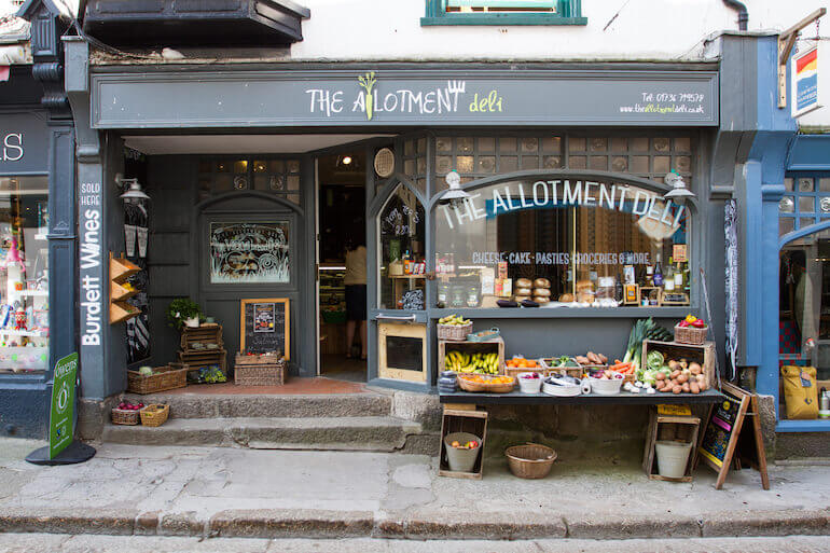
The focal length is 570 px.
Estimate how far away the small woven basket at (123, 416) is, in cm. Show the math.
Edge pixels: (110, 416), (140, 417)
Real size: about 34.0 cm
Size in pixels = sqrt((140 - 110)^2 + (417 - 416)^2) = 30 px
Distance from the camera = focal length * real size / size in pixels = 570 * 34.0 / 30 = 646.0 cm
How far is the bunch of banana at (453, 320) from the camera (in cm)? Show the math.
Edge pixels: (437, 321), (471, 321)
Real size: about 38.4 cm
Size in pixels = 471 - 437 = 34 px
Distance from the camera = focal length * real size / size in pixels = 570 * 38.4 / 34 = 643.8 cm
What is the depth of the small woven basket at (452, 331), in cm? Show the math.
Edge pixels: (436, 331), (472, 332)
Real size: about 39.2 cm
Size in pixels = sqrt((472 - 436)^2 + (332 - 331)^2) = 36 px
Distance from the camera = focal length * real size / size in pixels = 570 * 39.2 / 36 = 620.7 cm
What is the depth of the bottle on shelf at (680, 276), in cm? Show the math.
Edge pixels: (680, 262), (680, 291)
Real size: about 35.0 cm
Size in pixels = 291 - 262 = 29 px
Distance from the camera = focal length * real size / size in pixels = 570 * 35.0 / 29 = 687.9 cm
